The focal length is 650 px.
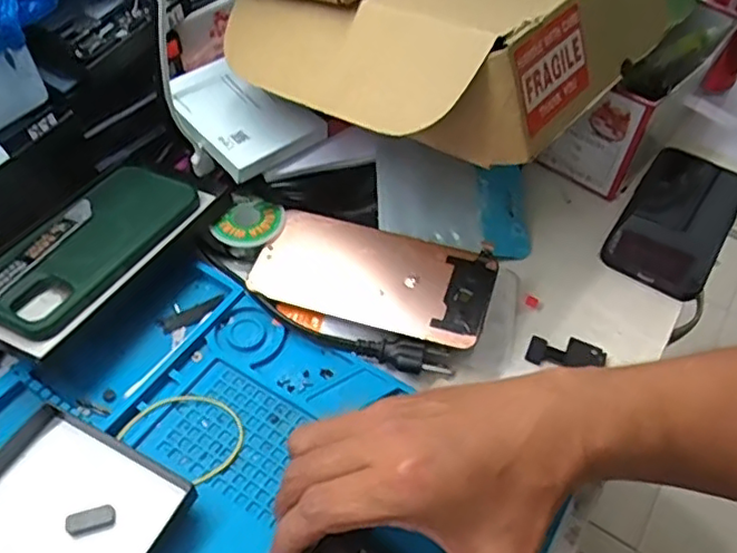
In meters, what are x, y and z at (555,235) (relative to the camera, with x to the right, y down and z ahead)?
(0.144, -0.031, 0.502)

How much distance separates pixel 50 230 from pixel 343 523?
28.4 centimetres

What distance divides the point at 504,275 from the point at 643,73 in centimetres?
26.4

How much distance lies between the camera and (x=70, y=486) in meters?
0.35

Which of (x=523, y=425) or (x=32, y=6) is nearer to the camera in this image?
(x=523, y=425)

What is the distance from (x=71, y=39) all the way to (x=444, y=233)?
0.948 feet

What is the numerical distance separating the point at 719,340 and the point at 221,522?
1.35 m

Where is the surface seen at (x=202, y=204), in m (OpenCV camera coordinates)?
(-0.119, -0.052, 0.471)

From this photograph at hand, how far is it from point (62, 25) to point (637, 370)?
43.3cm

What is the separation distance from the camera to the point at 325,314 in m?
0.43

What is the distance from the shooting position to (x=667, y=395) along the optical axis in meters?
0.34

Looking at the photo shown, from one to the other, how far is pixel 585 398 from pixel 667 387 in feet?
0.16

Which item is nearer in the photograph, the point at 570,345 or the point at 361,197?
the point at 570,345

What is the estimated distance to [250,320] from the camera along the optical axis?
17.23 inches

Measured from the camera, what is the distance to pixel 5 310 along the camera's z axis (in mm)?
387

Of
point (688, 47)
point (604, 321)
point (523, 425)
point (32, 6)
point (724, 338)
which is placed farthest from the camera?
point (724, 338)

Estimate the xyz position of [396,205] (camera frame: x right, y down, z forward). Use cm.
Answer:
(2.0, -5.1, 47.2)

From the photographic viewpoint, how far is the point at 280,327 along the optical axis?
43.3 cm

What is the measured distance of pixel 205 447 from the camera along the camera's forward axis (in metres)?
0.38

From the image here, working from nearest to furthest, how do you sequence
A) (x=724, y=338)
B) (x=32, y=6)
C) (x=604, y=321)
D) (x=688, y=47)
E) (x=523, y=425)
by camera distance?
(x=523, y=425) → (x=32, y=6) → (x=604, y=321) → (x=688, y=47) → (x=724, y=338)

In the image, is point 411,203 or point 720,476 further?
point 411,203

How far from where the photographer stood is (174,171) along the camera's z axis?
0.49m

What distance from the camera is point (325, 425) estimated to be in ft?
1.08
